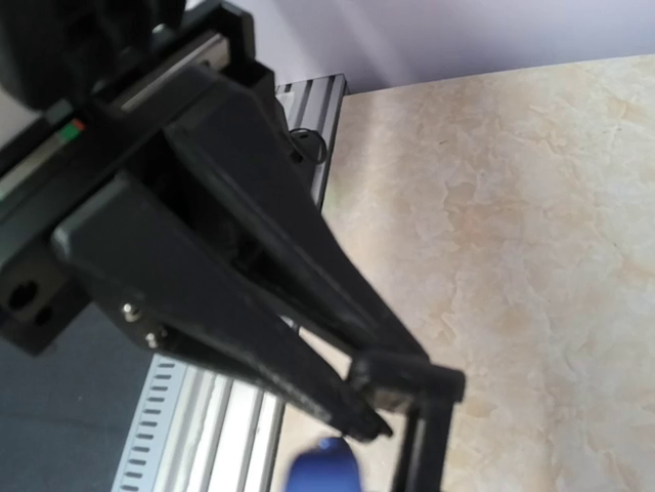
Prompt: Tell me the distance from the camera to the surface at (613, 327).
A) 159 millimetres
B) 316 millimetres
Response: B

Prompt: Depth estimate for the surface at (360, 267), please.
A) 240 millimetres
B) 714 millimetres
C) 414 millimetres
D) 1230 millimetres
Response: C

Prompt: What's the distance to the surface at (110, 69) from the camera position?
A) 43 millimetres
B) 21 millimetres
C) 89 millimetres
Response: C

Prompt: From this vantage point, how far off is the surface at (558, 81)?
A) 325 millimetres
B) 670 millimetres
C) 467 millimetres
Response: C

